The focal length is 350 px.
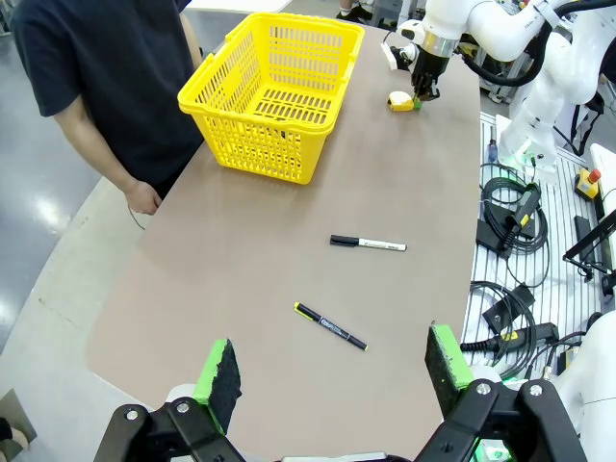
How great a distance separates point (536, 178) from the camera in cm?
88.2

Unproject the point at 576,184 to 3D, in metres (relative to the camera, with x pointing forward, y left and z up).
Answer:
(0.899, -0.886, 0.167)

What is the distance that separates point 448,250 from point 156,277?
52.8cm

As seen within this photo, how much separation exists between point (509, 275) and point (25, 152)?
2.89 m

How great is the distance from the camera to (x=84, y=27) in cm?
45.2

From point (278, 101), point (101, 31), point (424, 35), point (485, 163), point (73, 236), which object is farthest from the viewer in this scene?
point (73, 236)

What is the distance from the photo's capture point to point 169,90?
26.21 inches

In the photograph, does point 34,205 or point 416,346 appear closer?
point 416,346

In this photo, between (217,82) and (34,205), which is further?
(34,205)

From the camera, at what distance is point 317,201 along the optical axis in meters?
0.65

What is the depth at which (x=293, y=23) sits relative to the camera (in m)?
0.66

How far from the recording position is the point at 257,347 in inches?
20.42

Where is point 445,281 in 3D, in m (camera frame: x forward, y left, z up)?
(0.582, -0.244, -0.082)

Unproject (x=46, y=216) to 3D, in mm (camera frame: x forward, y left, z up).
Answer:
(1648, 1534, 112)

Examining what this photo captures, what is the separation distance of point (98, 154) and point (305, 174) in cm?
45.3

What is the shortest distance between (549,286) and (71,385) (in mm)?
1846

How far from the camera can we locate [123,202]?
1.71 m

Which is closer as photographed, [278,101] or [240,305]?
[240,305]

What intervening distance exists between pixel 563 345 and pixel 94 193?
2.18m

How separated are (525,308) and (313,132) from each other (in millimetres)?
605

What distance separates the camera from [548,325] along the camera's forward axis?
65.1cm

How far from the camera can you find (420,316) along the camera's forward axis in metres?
0.55

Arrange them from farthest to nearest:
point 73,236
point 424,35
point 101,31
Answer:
point 73,236 > point 424,35 > point 101,31
